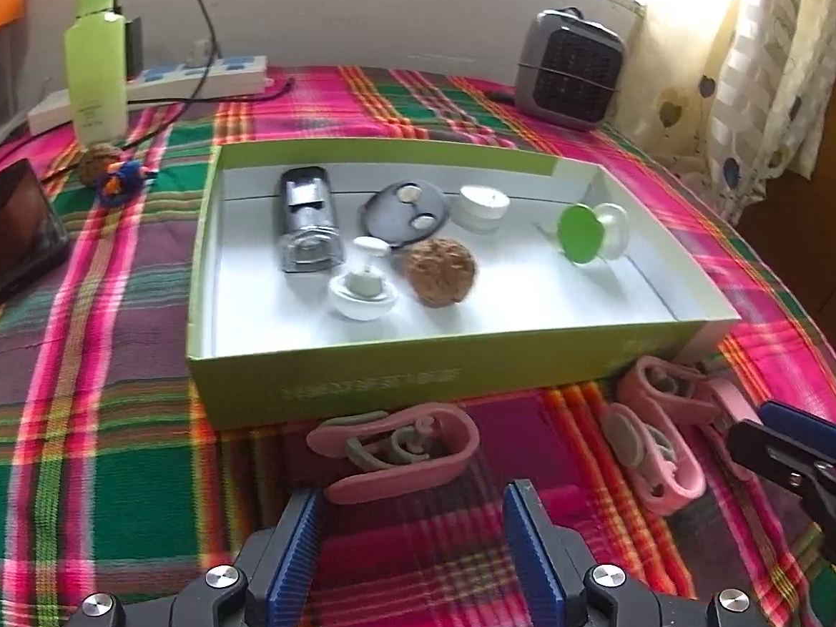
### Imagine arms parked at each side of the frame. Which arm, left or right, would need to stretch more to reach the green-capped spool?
left

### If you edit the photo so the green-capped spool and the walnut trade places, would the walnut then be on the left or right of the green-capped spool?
right

